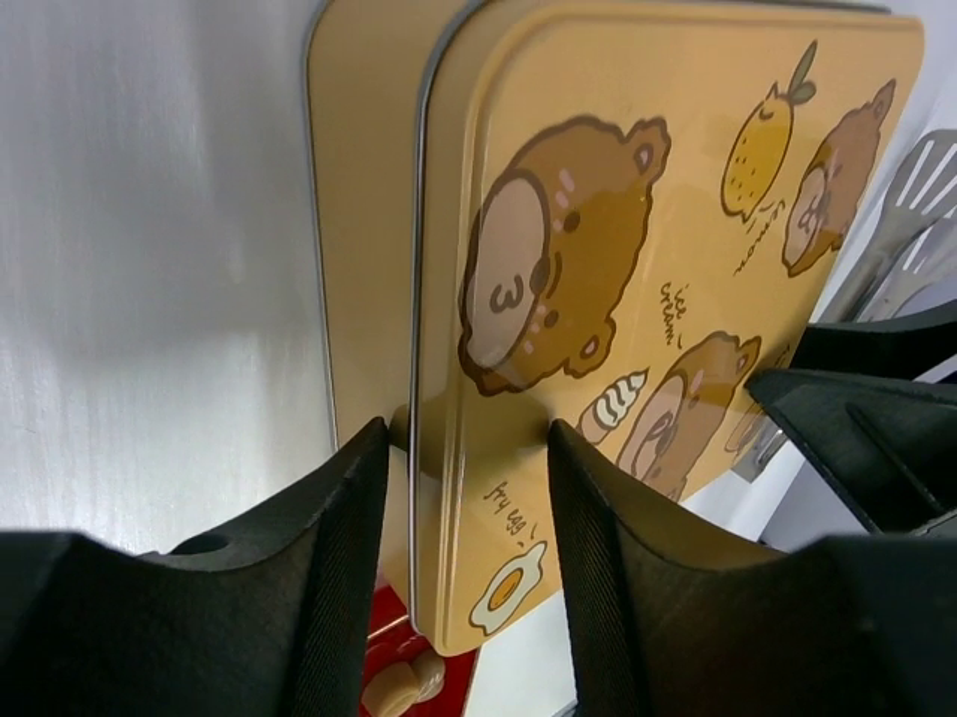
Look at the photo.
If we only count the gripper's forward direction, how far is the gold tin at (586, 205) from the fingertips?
15 millimetres.
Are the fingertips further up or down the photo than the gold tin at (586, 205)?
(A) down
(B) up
A
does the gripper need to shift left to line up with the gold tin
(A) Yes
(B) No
B
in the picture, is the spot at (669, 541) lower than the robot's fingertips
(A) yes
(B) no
A
